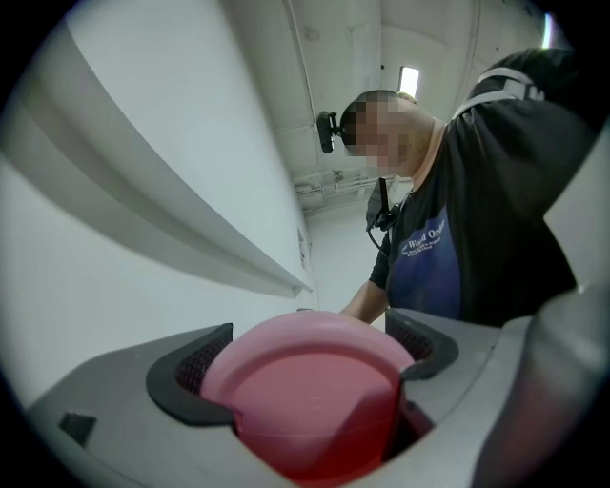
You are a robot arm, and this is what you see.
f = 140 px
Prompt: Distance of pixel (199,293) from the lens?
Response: 0.44 m

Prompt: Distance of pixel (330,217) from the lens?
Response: 3.00 m

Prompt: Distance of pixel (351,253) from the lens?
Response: 2.60 m

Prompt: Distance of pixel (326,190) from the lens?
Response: 2.60 m

